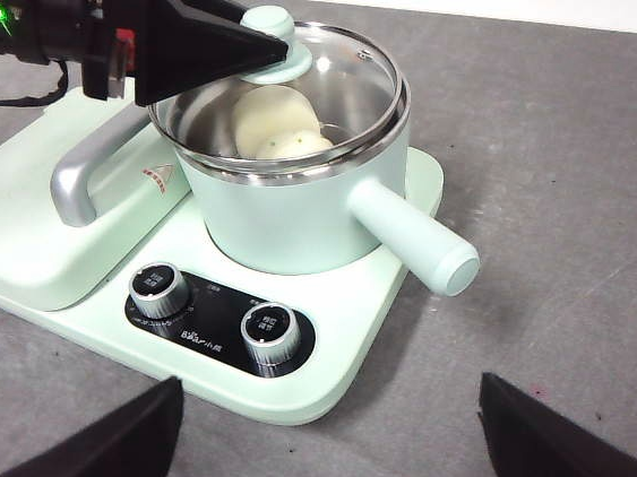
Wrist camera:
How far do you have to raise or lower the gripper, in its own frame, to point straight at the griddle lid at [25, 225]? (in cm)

down 2.7

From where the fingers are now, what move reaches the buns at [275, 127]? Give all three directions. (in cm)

left 3.8 / up 3.6 / forward 26.5

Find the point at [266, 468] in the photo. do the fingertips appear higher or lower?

higher

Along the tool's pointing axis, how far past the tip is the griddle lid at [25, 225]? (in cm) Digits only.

23.7

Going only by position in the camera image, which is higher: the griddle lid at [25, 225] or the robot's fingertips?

the griddle lid at [25, 225]

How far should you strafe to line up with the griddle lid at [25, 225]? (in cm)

left 20.9

